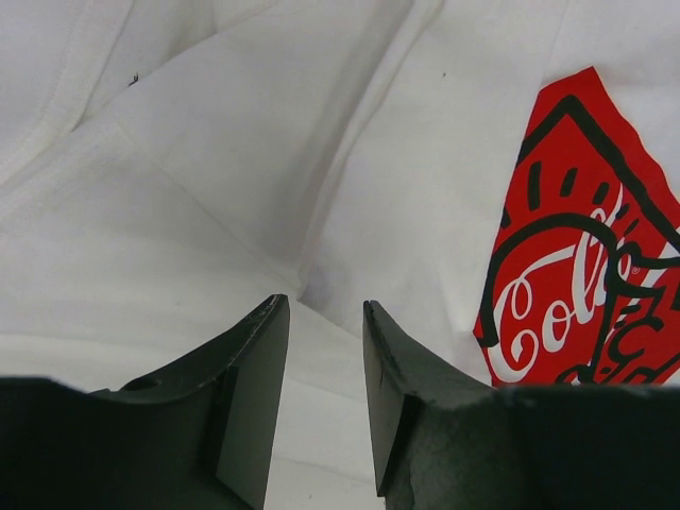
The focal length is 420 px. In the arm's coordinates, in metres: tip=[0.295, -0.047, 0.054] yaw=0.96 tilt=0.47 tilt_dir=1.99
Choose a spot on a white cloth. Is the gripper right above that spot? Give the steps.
White cloth: pixel (315, 149)
Going straight down, the gripper lands at: (304, 255)
Error right in the image ≈ 0.005 m
Error up in the image ≈ 0.047 m
Image right, in the arm's axes = (cos(yaw), sin(yaw)) = (cos(0.96), sin(0.96)) = (0.574, 0.819)
Image up, in the arm's axes = (-sin(yaw), cos(yaw)) = (-0.819, 0.574)
Move = error right · image right + error up · image up = 0.005 · (0.574, 0.819) + 0.047 · (-0.819, 0.574) = (-0.036, 0.031) m
Goal = tip + move = (0.295, -0.047) + (-0.036, 0.031) = (0.259, -0.016) m
Length of the move = √((-0.036)² + 0.031²) = 0.048 m
Lined up (within 0.02 m)? 0.048 ≥ 0.02, so no
